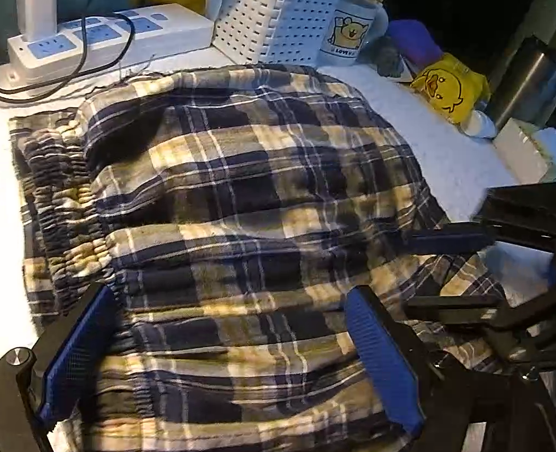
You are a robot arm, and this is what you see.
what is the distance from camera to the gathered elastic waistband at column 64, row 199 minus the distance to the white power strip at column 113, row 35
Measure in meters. Roughly -0.105 meters
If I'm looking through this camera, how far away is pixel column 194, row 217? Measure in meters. Roughly 0.128 meters
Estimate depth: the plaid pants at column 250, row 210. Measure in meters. Roughly 0.139 meters
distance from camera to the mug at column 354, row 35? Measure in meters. Roughly 0.329 meters
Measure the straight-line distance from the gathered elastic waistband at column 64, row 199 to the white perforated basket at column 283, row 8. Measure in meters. Roughly 0.233 meters
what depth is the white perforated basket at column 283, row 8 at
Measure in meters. Roughly 0.240 meters
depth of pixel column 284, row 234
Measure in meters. Roughly 0.146 meters
